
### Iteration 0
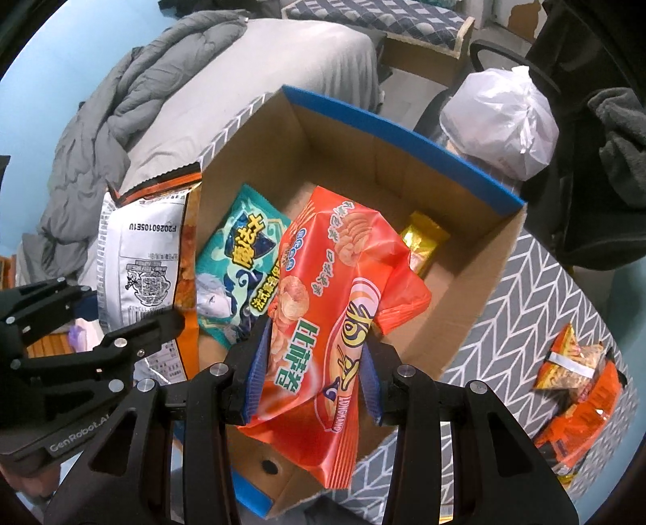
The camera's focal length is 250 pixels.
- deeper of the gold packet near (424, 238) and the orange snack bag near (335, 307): The gold packet.
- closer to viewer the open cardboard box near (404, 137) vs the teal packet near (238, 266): The open cardboard box.

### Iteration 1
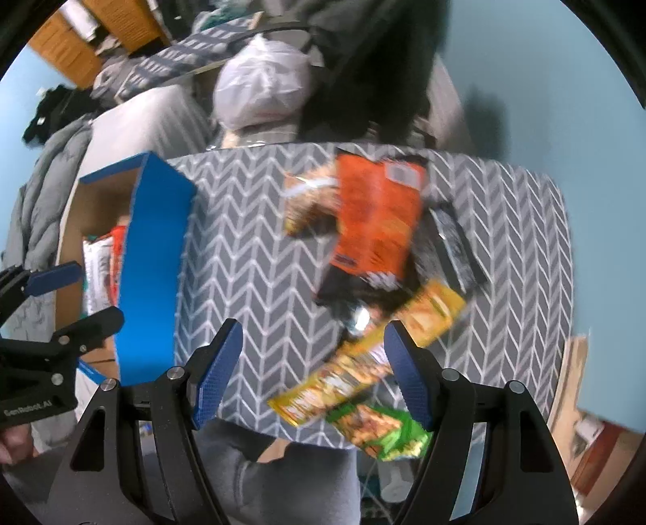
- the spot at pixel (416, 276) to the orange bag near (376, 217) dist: 8.1 centimeters.
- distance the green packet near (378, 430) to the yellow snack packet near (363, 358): 8.0 centimeters.
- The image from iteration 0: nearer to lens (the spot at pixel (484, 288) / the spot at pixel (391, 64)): The spot at pixel (484, 288).
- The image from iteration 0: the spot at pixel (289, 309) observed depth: 10.2 centimeters.
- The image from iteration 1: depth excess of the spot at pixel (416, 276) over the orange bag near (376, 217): 3.7 centimeters.
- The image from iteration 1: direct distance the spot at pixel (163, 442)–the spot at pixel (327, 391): 19.3 centimeters.
